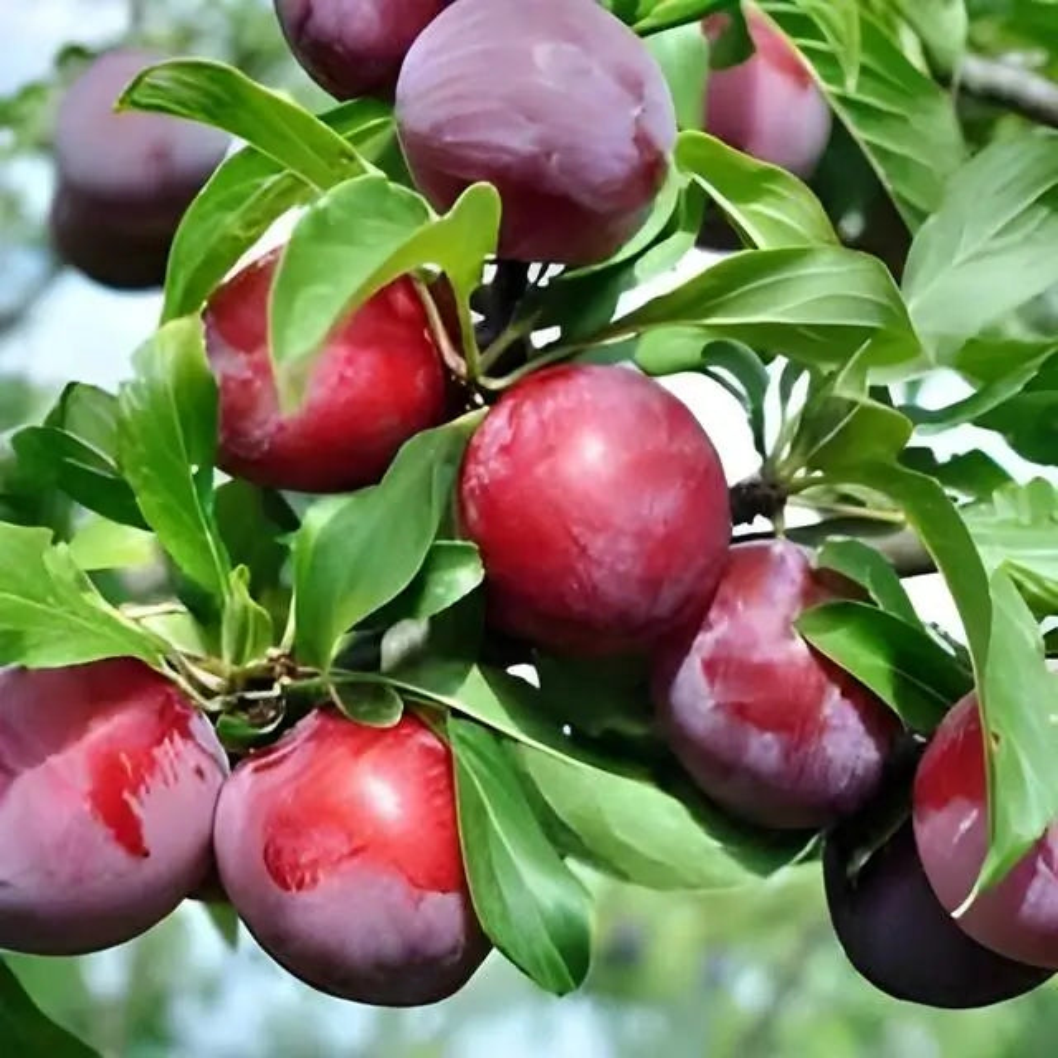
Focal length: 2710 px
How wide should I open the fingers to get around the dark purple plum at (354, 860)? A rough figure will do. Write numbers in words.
two inches
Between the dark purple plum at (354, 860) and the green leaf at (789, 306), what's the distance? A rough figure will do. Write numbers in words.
five inches
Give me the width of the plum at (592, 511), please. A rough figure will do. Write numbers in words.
two inches
